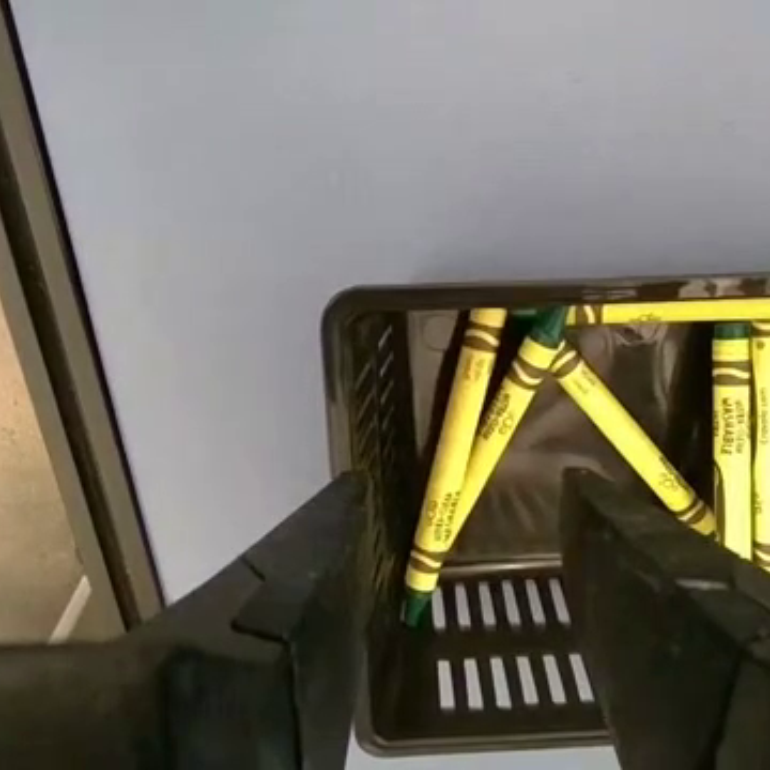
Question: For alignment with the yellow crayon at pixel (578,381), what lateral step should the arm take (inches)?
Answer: right 1.3 inches

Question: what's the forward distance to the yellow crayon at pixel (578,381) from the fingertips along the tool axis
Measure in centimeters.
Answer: around 6.9 centimeters

